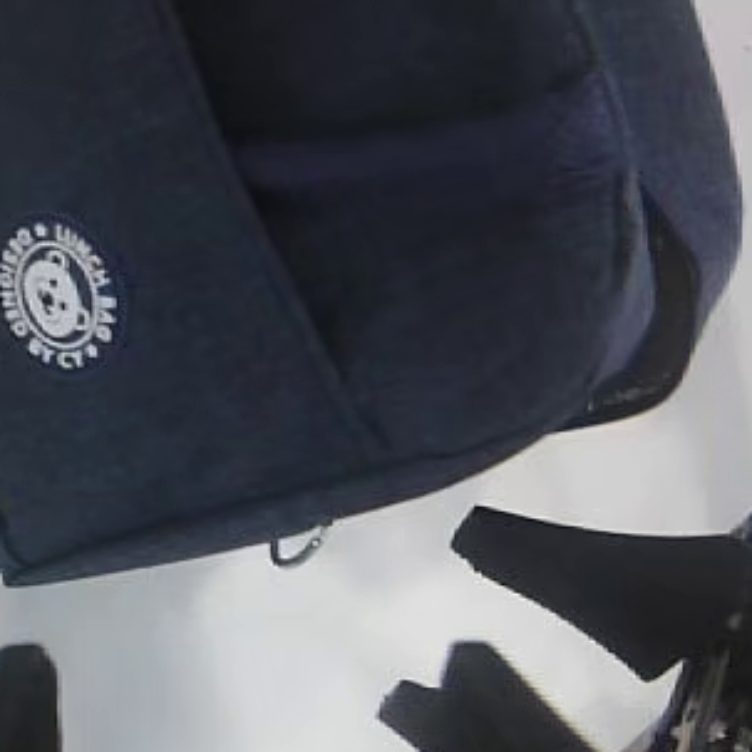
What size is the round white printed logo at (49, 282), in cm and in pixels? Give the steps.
Actual span ≈ 3.3 cm
Endpoints: (22, 227), (89, 360)
Span in the image = √((89 − 22)² + (360 − 227)²) = 149 px
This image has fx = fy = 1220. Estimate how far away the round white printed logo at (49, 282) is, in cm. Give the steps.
Depth = focal length × actual span / span in the image = 1220 × 3.3 / 149 = 27.0 cm
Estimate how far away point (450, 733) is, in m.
0.110
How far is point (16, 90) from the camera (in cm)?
25.5
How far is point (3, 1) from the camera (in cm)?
24.9
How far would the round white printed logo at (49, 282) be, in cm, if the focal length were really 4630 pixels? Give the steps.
Depth = focal length × actual span / span in the image = 4630 × 3.3 / 149 = 102.5 cm
